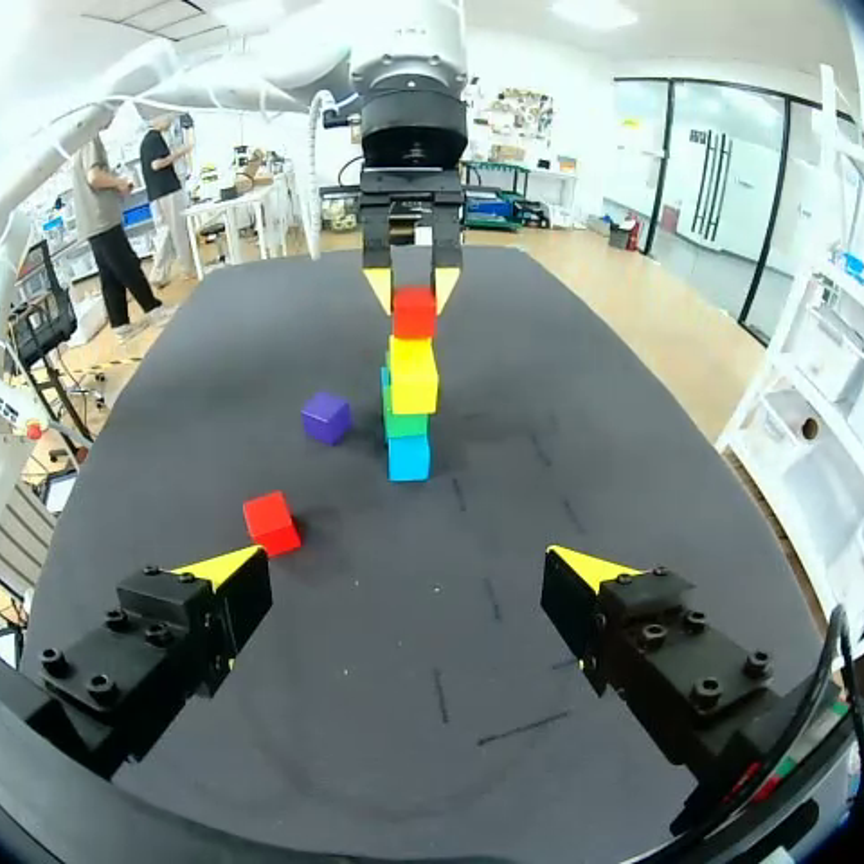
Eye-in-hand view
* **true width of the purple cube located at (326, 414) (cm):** 4.2
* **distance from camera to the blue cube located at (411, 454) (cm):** 28.6
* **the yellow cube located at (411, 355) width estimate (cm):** 3.0
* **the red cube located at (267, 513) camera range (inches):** 9.3
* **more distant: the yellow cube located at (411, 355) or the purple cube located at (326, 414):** purple cube
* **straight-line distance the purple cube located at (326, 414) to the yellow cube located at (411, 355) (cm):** 9.3
